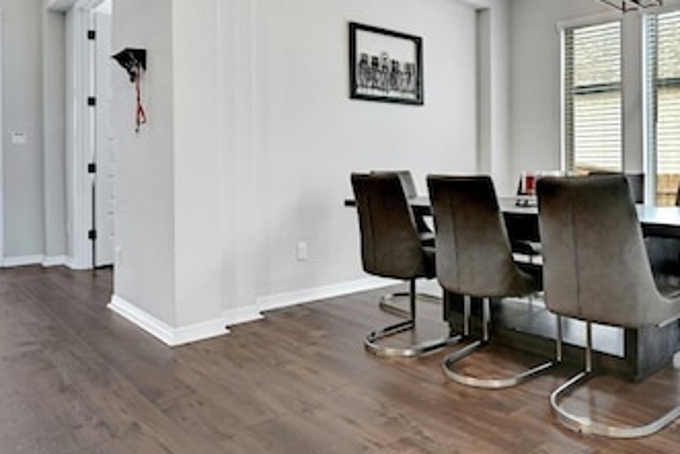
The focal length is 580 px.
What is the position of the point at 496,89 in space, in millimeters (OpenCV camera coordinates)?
(1584, -1387, 5549)

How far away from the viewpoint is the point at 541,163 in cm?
539

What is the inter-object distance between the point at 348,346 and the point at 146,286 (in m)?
1.42

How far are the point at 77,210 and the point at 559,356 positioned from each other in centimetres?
500

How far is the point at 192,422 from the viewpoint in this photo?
8.31 ft

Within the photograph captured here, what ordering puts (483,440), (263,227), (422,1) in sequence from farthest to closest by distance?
(422,1)
(263,227)
(483,440)

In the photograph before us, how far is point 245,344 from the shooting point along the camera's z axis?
3543 mm

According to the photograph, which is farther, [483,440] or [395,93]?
[395,93]

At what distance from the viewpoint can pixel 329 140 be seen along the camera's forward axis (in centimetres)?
460

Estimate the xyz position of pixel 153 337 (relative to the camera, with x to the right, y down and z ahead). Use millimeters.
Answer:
(-1056, 628, 3748)

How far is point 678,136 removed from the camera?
14.1 feet

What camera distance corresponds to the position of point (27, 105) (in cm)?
647

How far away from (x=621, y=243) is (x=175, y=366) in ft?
7.44

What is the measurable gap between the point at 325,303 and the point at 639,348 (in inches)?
94.2

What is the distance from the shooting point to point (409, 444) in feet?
7.20

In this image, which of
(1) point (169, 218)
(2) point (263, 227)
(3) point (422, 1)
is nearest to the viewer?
(1) point (169, 218)

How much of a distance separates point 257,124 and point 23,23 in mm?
3661

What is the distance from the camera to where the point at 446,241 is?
2.88m

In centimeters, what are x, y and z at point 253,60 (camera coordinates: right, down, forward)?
(-56, -116, 405)

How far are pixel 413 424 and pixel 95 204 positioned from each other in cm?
481

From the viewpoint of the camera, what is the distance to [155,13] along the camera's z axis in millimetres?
3684

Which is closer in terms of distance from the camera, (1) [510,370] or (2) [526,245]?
(1) [510,370]
